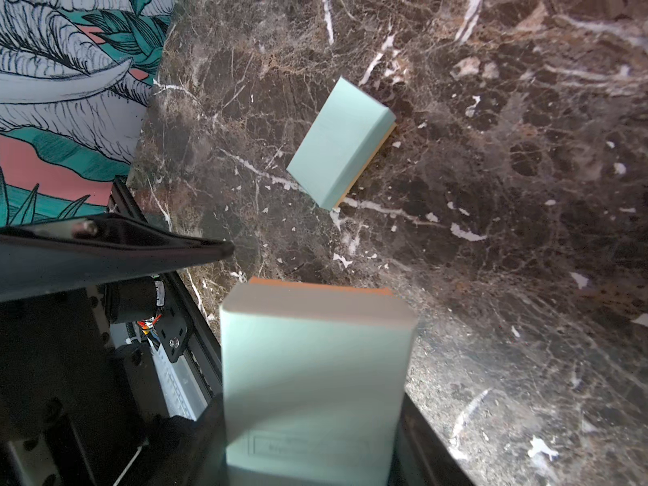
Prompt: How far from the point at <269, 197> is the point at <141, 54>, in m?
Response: 0.446 m.

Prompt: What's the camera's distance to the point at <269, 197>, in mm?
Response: 290 mm.

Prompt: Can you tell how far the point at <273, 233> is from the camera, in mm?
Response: 283 mm.

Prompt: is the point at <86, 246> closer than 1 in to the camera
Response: No.

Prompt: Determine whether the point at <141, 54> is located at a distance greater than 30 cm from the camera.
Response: Yes.

